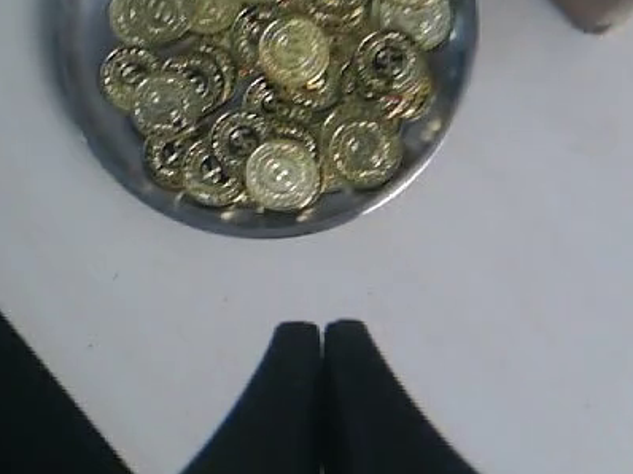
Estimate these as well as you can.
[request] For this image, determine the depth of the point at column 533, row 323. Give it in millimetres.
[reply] Approximately 362mm.
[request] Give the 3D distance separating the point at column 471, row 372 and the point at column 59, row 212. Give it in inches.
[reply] Somewhere around 8.2in.
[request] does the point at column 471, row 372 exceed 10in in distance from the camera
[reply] Yes.
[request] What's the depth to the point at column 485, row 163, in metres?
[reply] Somewhere near 0.363m.
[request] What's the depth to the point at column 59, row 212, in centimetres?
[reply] About 38.1cm from the camera.
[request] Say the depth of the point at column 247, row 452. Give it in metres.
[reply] Estimated at 0.082m.
